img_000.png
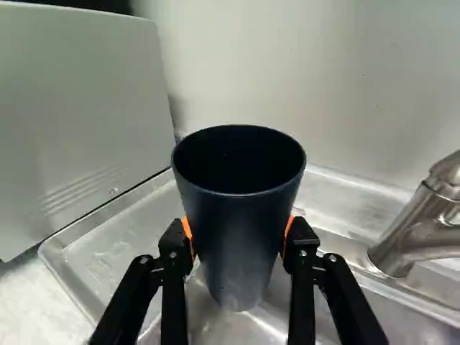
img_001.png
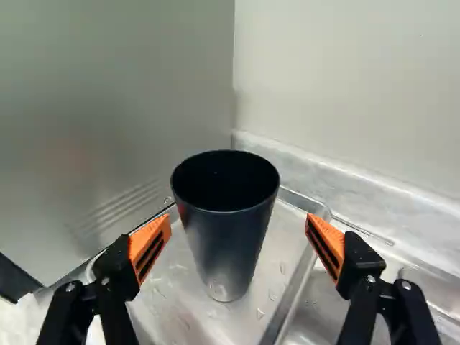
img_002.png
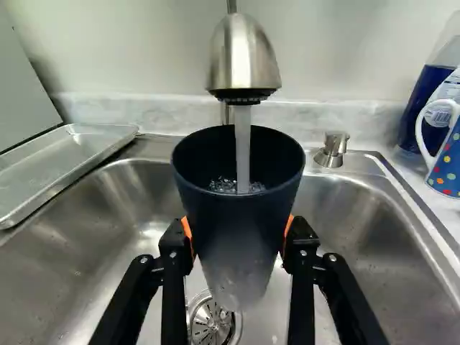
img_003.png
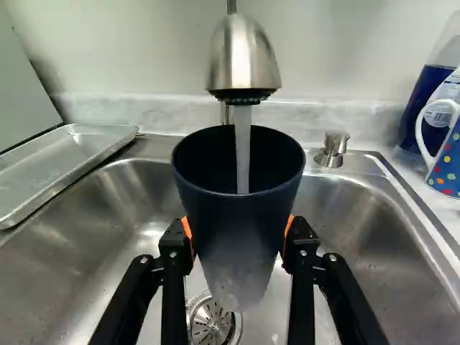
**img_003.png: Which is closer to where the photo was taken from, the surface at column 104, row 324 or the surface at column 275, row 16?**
surface at column 104, row 324

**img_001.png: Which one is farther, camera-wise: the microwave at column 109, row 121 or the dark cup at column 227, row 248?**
microwave

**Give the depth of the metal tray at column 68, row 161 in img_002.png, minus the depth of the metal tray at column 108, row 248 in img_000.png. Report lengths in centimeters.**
7.8

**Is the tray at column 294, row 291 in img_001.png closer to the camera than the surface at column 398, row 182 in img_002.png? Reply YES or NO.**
YES

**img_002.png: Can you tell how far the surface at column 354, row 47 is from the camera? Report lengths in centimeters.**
31.8

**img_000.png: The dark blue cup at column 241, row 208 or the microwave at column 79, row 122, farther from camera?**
microwave

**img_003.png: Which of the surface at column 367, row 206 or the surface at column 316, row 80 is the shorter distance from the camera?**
surface at column 367, row 206

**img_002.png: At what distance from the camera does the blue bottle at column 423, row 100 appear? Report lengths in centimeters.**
27.5

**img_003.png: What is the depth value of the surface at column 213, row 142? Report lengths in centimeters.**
14.2

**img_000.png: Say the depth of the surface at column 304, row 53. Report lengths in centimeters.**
28.2

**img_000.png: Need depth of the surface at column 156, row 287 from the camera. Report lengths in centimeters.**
11.7

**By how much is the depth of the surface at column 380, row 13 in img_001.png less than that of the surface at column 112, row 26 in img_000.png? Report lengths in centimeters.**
3.7

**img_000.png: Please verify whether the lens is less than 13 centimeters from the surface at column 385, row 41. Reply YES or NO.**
NO

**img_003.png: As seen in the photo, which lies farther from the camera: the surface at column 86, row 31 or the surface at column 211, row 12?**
surface at column 86, row 31

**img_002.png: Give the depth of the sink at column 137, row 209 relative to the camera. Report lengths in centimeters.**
41.7

